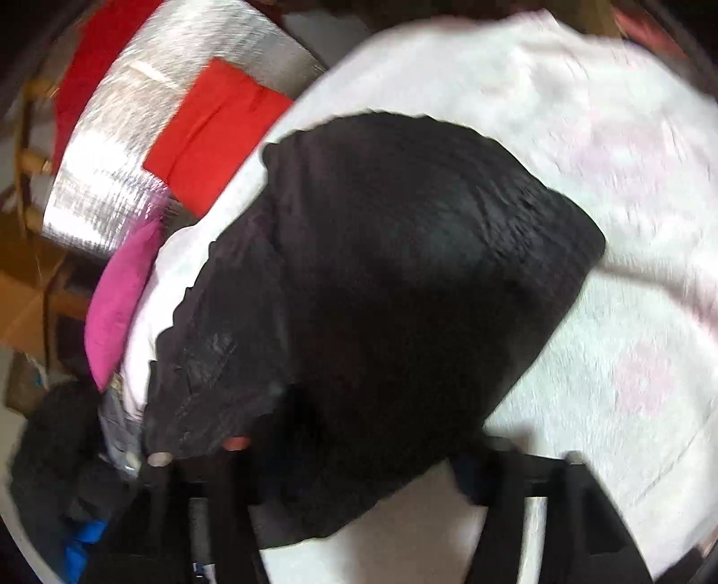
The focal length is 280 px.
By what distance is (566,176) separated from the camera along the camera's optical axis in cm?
11.6

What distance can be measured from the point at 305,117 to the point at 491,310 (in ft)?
1.469

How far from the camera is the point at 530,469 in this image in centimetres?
6.0

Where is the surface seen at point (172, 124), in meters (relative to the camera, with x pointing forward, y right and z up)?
(0.517, -0.558, 0.565)

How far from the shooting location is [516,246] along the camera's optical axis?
0.389 feet

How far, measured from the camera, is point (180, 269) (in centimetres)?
47.5

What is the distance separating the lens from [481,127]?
6.19 inches

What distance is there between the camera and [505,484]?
0.184 feet

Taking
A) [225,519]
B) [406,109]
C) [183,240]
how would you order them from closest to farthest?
[225,519] → [406,109] → [183,240]

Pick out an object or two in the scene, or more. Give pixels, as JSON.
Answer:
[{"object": "white bedsheet", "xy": [628, 360]}]

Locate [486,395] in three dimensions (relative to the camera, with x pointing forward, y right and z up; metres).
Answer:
(0.110, 0.056, -0.035)

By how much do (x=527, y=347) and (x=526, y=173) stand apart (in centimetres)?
9.9

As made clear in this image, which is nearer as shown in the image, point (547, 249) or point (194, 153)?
point (547, 249)

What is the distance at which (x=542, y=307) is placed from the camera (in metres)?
0.109

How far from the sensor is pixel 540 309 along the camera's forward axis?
109 millimetres

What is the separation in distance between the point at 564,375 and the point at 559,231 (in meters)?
0.074

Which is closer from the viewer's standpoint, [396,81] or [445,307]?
[445,307]

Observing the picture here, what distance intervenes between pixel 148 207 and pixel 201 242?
1.679 feet
